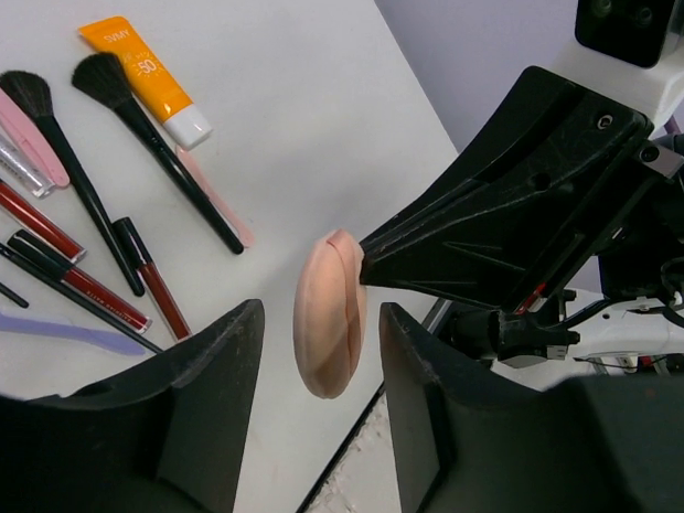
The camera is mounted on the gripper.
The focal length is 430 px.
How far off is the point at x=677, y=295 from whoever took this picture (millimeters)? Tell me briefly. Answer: Somewhere near 269 mm.
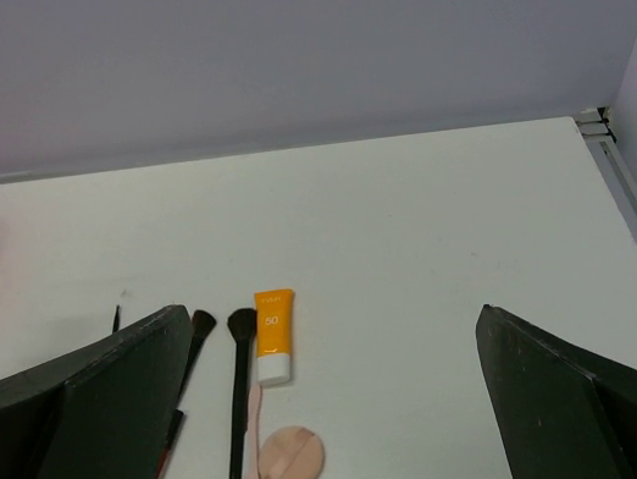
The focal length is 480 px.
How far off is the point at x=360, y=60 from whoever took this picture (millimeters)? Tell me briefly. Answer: Somewhere near 661 mm.
